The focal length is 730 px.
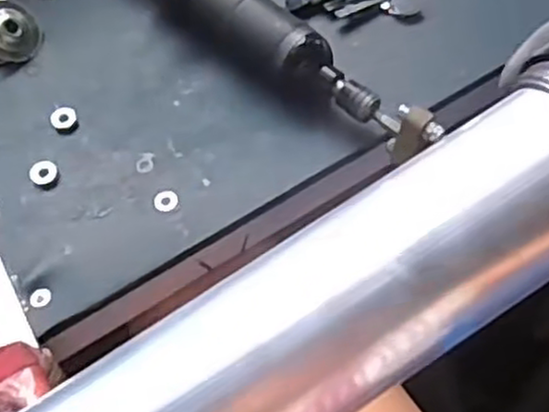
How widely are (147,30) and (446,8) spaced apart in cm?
20.1

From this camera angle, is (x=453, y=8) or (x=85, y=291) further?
(x=453, y=8)

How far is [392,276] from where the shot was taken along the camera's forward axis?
0.192 m

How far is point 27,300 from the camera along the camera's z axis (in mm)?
393

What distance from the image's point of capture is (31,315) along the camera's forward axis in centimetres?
38.8

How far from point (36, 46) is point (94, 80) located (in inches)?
1.91

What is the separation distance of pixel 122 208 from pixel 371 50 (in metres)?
0.190

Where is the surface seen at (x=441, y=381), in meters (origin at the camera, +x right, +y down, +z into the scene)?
(0.173, 0.181, 0.748)

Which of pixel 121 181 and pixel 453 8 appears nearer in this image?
pixel 121 181

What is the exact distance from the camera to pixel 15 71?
471 millimetres

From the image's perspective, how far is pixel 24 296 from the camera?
1.293 feet

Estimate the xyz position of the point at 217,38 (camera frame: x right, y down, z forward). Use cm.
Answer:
(-3.5, -10.5, 44.9)

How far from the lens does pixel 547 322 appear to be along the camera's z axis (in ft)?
2.558

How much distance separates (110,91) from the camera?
45.8 cm

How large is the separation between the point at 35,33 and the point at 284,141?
18.0cm

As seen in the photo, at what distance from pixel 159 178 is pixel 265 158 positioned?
0.205 ft

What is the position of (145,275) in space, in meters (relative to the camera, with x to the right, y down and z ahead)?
(-0.070, 0.038, 0.406)

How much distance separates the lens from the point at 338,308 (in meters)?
0.190

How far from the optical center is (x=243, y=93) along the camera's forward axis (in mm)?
448

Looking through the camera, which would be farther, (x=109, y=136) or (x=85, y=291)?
(x=109, y=136)

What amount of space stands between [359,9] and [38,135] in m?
0.219
